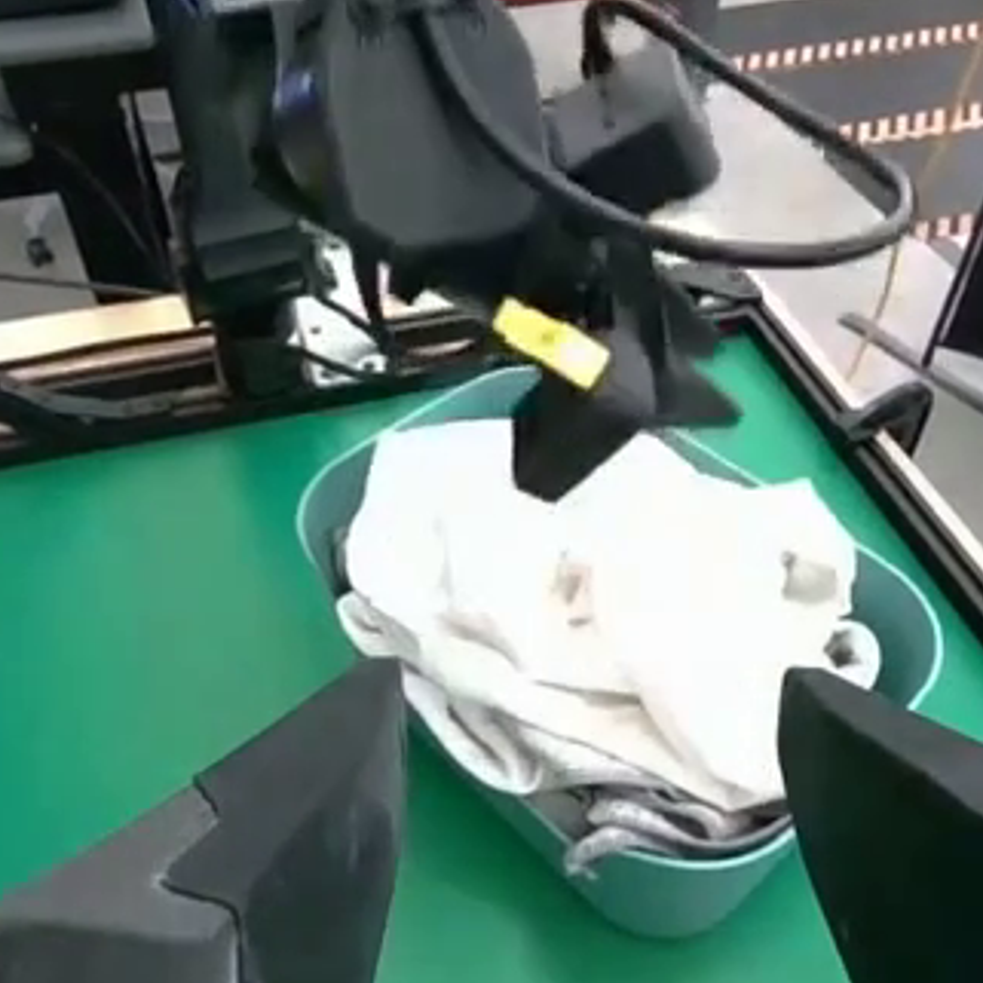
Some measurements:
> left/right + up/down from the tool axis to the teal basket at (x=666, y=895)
Right: 5.3 centimetres and down: 21.9 centimetres
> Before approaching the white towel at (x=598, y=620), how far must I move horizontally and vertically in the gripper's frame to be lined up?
Right: 2.7 centimetres and down: 11.9 centimetres
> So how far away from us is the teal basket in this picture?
Approx. 39.5 centimetres
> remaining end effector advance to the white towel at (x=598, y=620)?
Approx. 26.9 centimetres
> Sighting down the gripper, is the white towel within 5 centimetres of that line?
Nope
